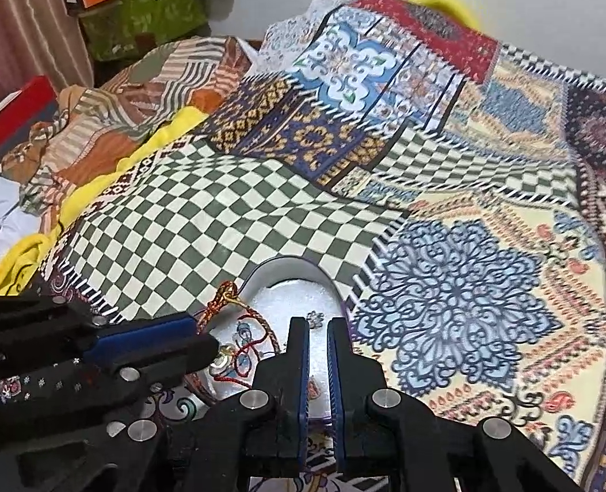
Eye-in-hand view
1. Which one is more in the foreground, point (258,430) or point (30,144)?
point (258,430)
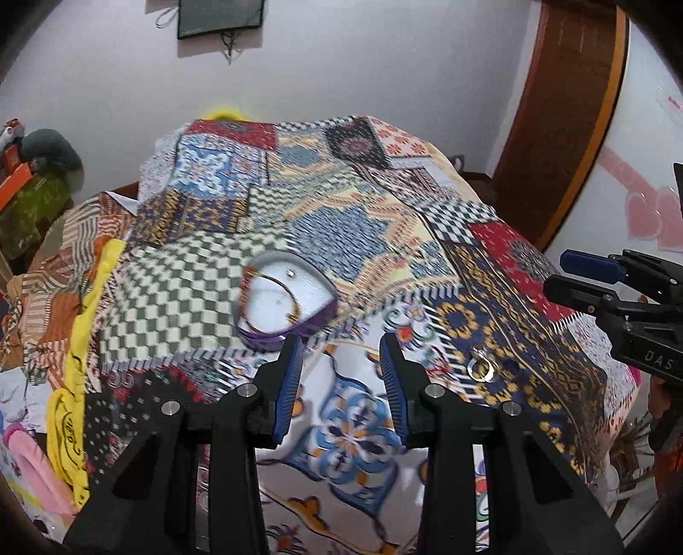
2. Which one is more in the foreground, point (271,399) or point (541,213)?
point (271,399)
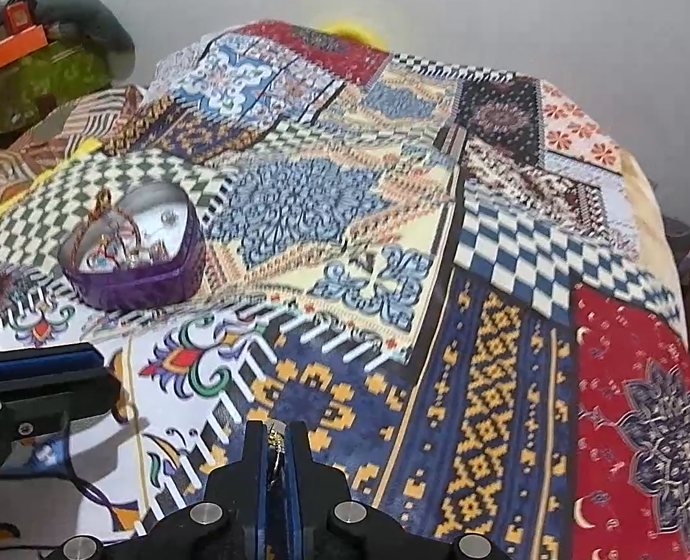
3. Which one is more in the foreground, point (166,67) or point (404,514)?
point (404,514)
